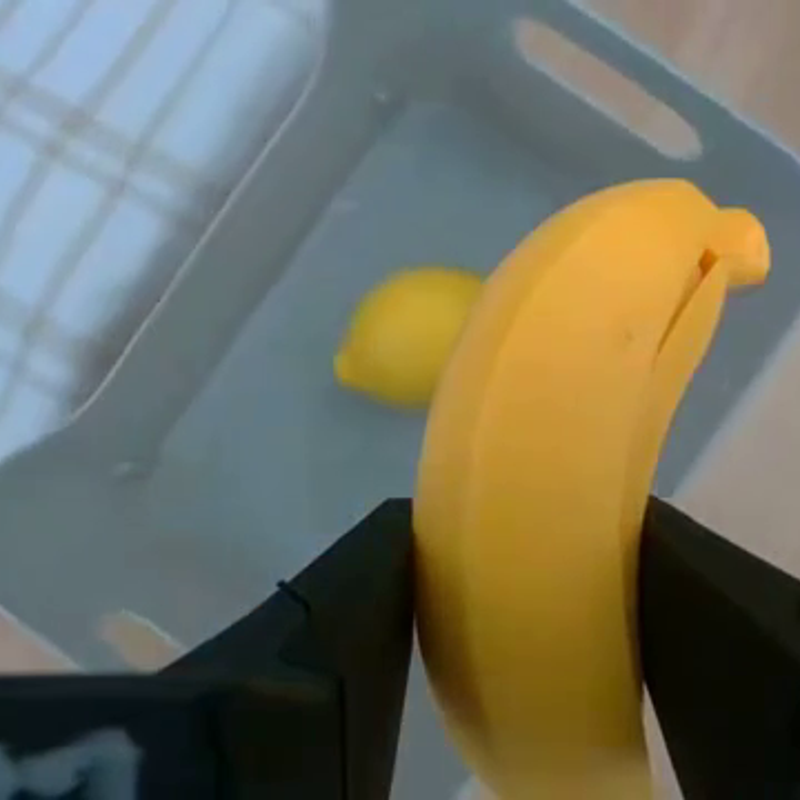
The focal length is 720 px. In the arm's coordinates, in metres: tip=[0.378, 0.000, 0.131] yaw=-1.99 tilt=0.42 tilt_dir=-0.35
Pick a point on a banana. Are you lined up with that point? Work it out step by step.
Banana: at (585, 341)
Spot straight below the gripper: (516, 523)
Offset right in the image: about 0.006 m
Offset up in the image: about 0.023 m
Image right, in the arm's axes = (cos(yaw), sin(yaw)) = (cos(-1.99), sin(-1.99)) = (-0.407, -0.913)
Image up, in the arm's axes = (-sin(yaw), cos(yaw)) = (0.913, -0.407)
Move = offset right * image right + offset up * image up = 0.006 * (-0.407, -0.913) + 0.023 * (0.913, -0.407) = (0.019, -0.015) m
Goal = tip + move = (0.378, 0.000) + (0.019, -0.015) = (0.397, -0.015) m
Distance to move = sqrt(0.019^2 + (-0.015)^2) = 0.024 m
Lined up (within 0.02 m)? 0.024 >= 0.02, so no
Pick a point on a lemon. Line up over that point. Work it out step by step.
Lemon: at (412, 312)
Spot straight below the gripper: (516, 523)
Offset right in the image: about -0.023 m
Offset up in the image: about 0.048 m
Image right, in the arm's axes = (cos(yaw), sin(yaw)) = (cos(-1.99), sin(-1.99)) = (-0.407, -0.913)
Image up, in the arm's axes = (-sin(yaw), cos(yaw)) = (0.913, -0.407)
Move = offset right * image right + offset up * image up = -0.023 * (-0.407, -0.913) + 0.048 * (0.913, -0.407) = (0.053, 0.001) m
Goal = tip + move = (0.378, 0.000) + (0.053, 0.001) = (0.431, 0.001) m
Distance to move = sqrt(0.053^2 + 0.001^2) = 0.053 m
Already lined up (within 0.02 m)? 0.053 >= 0.02, so no
